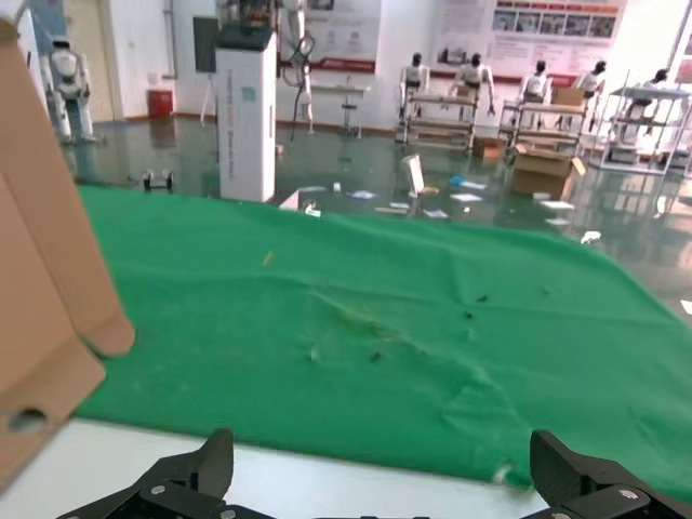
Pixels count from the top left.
- From the camera's point of view, how much farther is pixel (402,36) than pixel (310,317)? [cm] A rough figure will do. Digits only.
= 544
- What's the depth of pixel (57,111) in this frame? [cm] A rough figure will do. Digits only.
= 488
- What's the distance to pixel (506,40) from the camera position? [cm] A rough figure will do. Digits only.
= 564
- pixel (568,57) or pixel (410,396) nearer to camera
= pixel (410,396)
